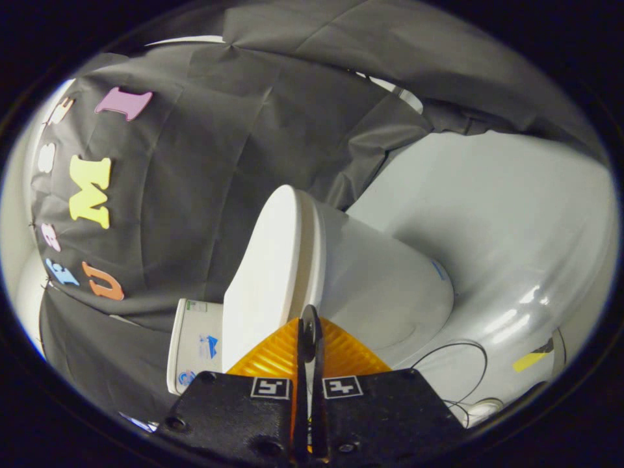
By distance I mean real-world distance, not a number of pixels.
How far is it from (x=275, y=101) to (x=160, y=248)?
950mm

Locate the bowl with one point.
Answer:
[383,286]

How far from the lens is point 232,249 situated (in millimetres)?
1030

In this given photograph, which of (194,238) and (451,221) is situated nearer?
(451,221)

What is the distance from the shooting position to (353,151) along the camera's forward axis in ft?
2.789

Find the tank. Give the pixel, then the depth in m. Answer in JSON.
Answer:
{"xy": [195, 341], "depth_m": 0.410}

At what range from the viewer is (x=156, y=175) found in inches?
26.63

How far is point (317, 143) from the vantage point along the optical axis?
81.9 cm

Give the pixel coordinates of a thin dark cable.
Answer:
(486, 361)

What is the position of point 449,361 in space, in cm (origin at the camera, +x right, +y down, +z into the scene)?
(28.9, 30.3, 28.0)

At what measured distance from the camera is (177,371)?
298 mm

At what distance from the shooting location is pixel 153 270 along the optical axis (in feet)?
2.953

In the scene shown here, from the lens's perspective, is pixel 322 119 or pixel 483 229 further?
pixel 322 119

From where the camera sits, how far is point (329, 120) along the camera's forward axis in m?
0.732

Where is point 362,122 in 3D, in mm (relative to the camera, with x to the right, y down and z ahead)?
(212, -539, 744)

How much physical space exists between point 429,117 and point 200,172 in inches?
37.19

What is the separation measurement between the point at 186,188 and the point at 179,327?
2.124 feet

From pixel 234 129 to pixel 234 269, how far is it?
2.709ft

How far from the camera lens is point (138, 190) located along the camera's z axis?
2.194 feet
